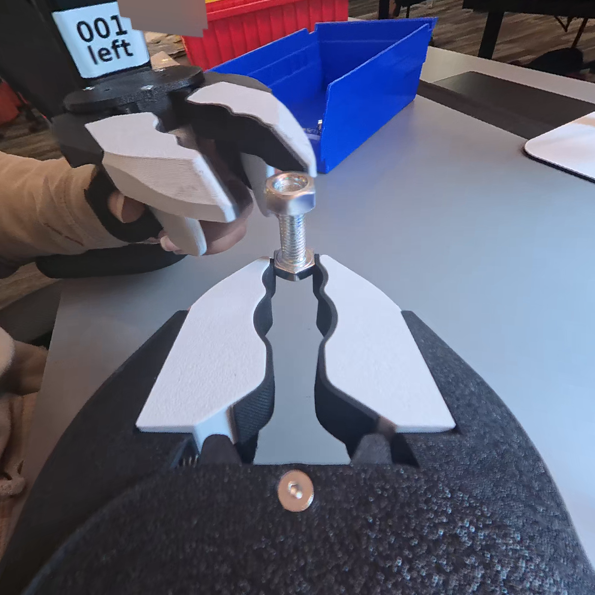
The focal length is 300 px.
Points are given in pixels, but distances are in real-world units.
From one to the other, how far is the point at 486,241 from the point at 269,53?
0.436 metres

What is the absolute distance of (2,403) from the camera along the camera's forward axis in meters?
0.220

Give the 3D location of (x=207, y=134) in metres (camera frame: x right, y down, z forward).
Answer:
(-0.043, -0.079, 0.140)

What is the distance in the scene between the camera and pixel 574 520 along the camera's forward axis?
0.151 m

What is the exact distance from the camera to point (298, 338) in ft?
0.765

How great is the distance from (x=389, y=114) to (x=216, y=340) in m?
0.481

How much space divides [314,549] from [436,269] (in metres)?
0.247

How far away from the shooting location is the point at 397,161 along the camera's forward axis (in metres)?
0.371

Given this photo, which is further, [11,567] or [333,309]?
[333,309]

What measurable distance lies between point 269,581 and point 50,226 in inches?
13.02

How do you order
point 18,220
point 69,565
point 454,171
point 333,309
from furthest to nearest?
1. point 454,171
2. point 18,220
3. point 333,309
4. point 69,565

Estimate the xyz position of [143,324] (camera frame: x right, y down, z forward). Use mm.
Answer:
(-133, 22, 263)

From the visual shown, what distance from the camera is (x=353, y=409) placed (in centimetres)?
6.9

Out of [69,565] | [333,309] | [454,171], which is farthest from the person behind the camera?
[454,171]

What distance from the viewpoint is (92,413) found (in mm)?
67

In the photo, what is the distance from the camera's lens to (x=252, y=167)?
14.9 centimetres

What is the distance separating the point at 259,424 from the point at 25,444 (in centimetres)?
23.6

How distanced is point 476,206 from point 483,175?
6.0 cm

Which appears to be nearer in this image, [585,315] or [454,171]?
[585,315]

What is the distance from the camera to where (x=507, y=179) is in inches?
12.51

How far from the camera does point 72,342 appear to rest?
0.261 meters

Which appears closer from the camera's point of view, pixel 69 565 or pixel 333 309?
pixel 69 565

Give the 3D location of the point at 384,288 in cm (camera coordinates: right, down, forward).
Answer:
(7.2, -0.9, 25.1)
